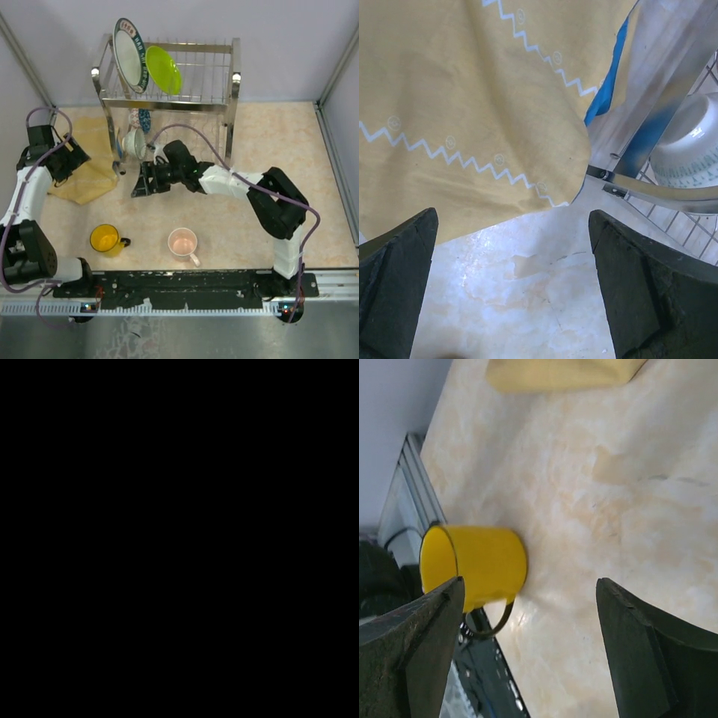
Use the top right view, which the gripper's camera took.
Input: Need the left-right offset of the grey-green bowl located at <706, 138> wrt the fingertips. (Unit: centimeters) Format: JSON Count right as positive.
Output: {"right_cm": 14.4}
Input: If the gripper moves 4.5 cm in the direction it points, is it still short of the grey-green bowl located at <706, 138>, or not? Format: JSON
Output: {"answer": true}
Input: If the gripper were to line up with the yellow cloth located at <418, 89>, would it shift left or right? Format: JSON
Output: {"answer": "left"}
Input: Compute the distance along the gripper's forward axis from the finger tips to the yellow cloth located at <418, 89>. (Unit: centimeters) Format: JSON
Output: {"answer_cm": 11.5}
